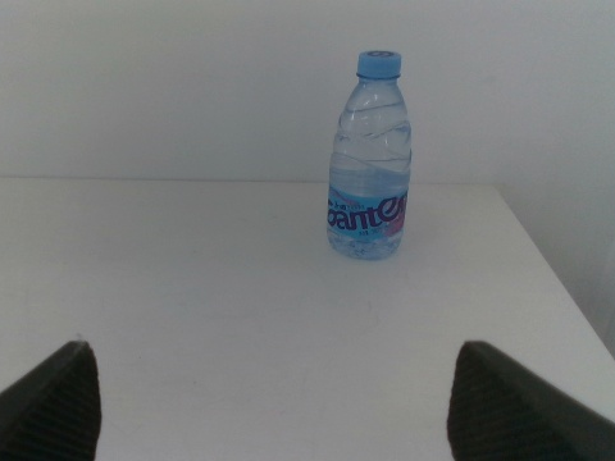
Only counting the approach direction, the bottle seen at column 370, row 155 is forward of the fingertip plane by 337 millimetres.
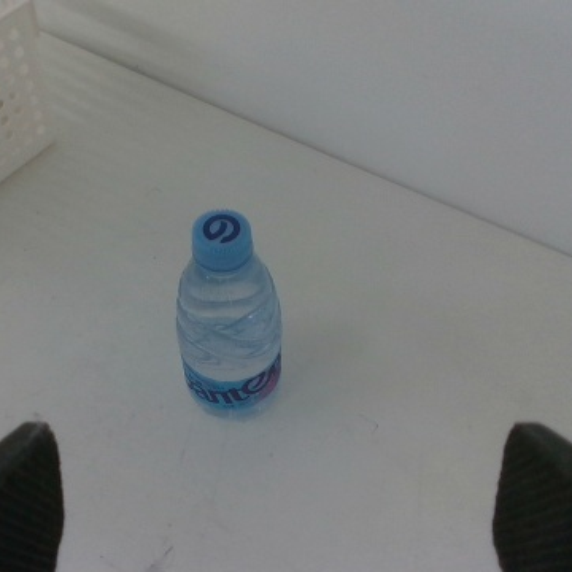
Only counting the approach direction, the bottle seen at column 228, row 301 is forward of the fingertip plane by 269 millimetres.
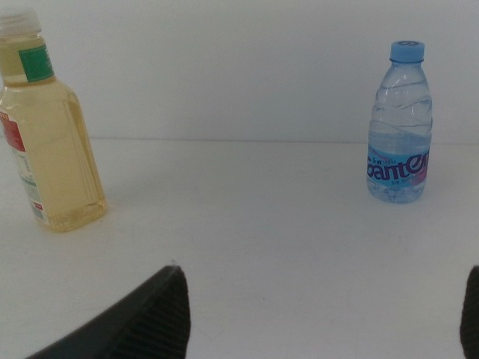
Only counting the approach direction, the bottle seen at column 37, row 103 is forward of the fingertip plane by 288 millimetres.
